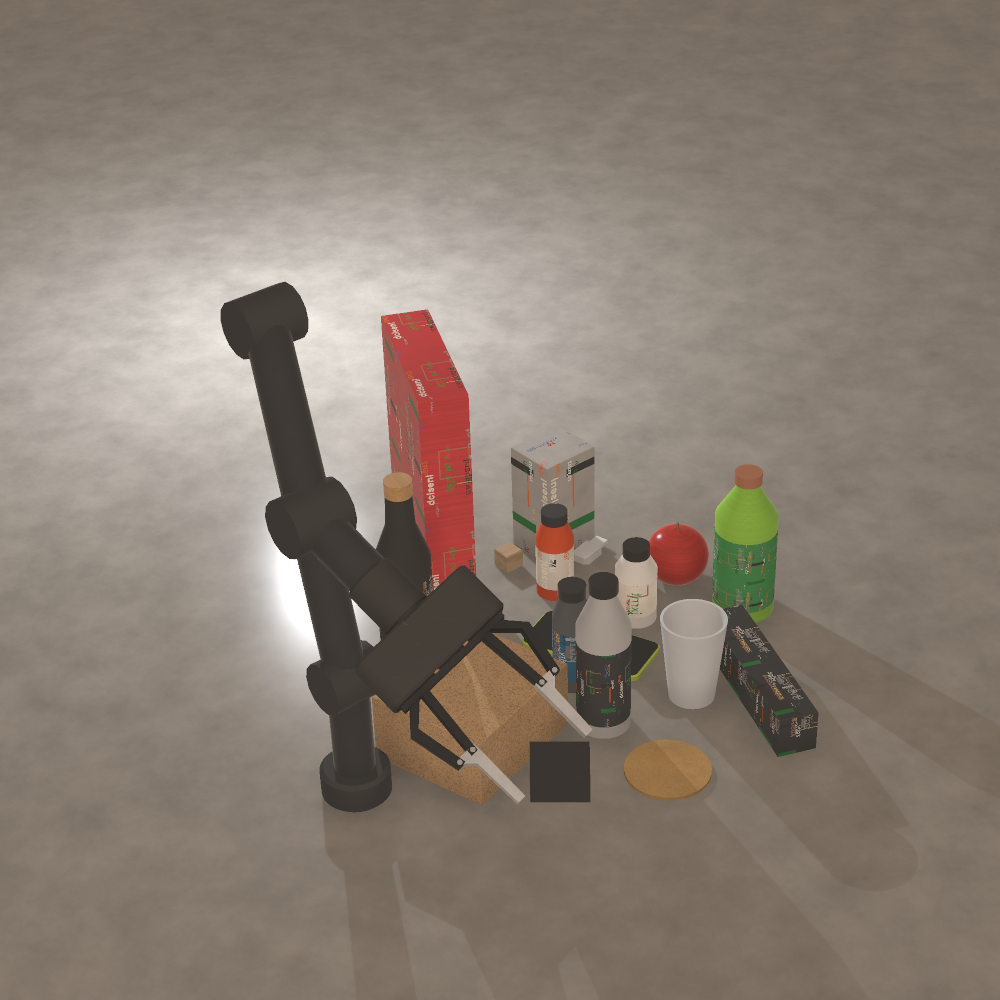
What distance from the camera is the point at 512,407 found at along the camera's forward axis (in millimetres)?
2638

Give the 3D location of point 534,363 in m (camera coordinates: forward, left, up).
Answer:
(2.734, -0.047, 0.186)

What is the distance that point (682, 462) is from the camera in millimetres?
2515

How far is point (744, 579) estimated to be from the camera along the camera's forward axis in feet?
7.216

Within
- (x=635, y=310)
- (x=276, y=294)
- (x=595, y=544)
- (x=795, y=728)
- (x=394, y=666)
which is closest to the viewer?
(x=394, y=666)

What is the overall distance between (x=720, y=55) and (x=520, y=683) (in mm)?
1950

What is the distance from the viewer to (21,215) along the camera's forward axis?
317.5 cm

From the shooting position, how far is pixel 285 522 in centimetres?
170.1

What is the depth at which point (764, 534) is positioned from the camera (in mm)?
2171

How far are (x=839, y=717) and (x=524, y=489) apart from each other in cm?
45.9

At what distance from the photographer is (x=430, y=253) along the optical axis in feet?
9.916

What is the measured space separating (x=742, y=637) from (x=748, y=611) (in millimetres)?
95

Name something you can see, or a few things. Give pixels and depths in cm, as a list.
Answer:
- bottle [553, 550]: 224.0 cm

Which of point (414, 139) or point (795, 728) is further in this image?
point (414, 139)

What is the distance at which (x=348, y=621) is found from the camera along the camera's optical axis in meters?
1.902

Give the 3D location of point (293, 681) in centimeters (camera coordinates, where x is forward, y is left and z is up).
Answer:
(217.0, 22.3, -19.6)

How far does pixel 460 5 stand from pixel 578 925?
2.476 m

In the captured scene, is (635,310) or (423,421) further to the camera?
(635,310)
